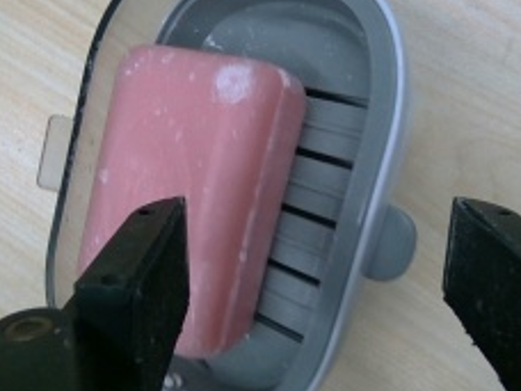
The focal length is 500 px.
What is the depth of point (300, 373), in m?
0.13
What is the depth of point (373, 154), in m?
0.14
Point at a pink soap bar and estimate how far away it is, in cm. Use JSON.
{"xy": [206, 110], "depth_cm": 14.7}
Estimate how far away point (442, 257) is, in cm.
17.7
